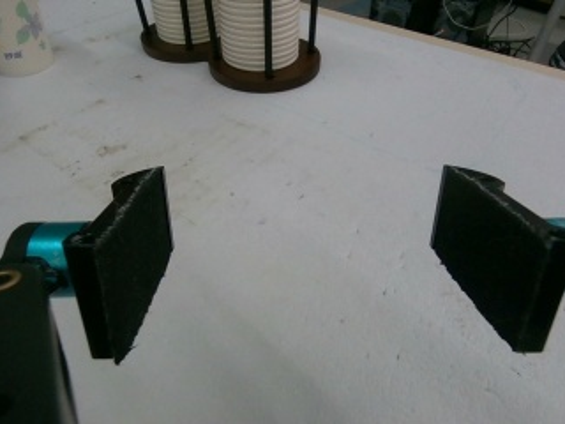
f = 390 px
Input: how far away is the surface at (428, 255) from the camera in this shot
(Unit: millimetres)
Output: About 213 millimeters
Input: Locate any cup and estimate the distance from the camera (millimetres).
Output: (6, 32), 335 millimeters
